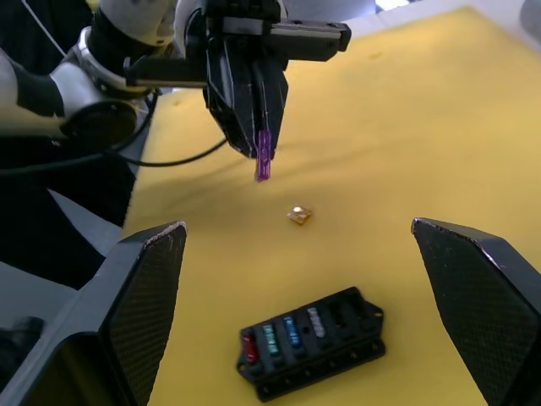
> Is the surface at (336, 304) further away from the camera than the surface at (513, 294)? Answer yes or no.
Yes.
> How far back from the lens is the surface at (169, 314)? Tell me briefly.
It's roughly 8.6 cm from the lens.
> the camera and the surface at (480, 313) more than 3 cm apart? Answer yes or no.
Yes.
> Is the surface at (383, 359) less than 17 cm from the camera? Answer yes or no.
No.
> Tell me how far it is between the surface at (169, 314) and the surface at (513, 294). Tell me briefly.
Estimated: 7.7 cm.
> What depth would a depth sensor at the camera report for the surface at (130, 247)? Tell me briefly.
Estimated at 7.4 cm.
